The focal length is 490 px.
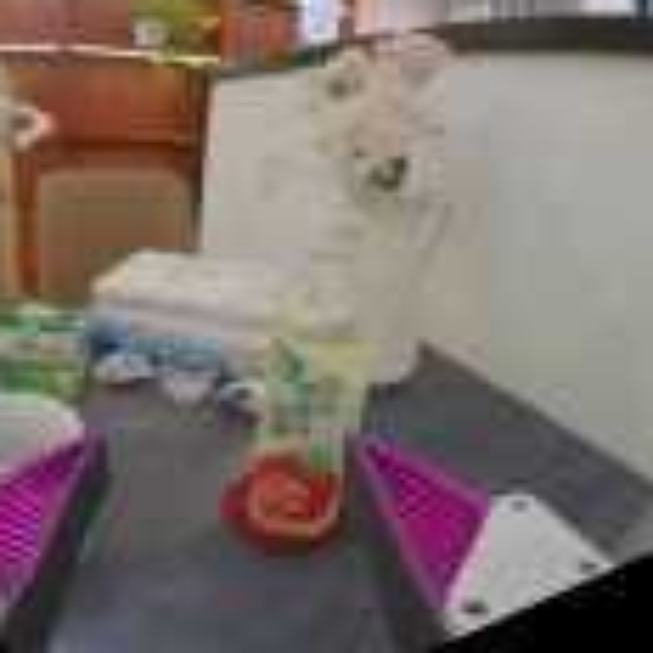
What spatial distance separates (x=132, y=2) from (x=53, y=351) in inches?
93.55

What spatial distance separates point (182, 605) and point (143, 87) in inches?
98.33

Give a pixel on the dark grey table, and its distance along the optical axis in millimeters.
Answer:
[211, 588], 264 millimeters

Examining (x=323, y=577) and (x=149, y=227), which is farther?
(x=149, y=227)

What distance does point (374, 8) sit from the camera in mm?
2392

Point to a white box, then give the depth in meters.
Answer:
[177,306], 0.495 meters

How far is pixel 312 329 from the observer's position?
0.851ft

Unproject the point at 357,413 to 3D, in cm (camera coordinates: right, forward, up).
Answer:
(1.9, 28.8, -5.2)

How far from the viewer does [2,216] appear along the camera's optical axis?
0.416 meters

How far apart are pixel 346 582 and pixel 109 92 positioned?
8.126ft

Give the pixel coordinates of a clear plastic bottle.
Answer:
(318, 357)

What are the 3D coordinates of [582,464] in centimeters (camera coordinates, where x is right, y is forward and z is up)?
(26.3, 42.7, -14.6)

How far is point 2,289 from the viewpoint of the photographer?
1.470 feet

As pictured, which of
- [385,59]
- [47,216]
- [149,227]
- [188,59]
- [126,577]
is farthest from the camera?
[188,59]

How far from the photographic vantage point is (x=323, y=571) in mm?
293

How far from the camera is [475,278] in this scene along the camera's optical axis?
1.965 ft

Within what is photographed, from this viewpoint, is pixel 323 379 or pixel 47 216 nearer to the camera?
pixel 323 379

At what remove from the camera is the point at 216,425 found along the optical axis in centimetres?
43.4

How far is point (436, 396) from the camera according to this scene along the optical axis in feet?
1.776

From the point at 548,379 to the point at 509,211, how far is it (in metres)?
0.198
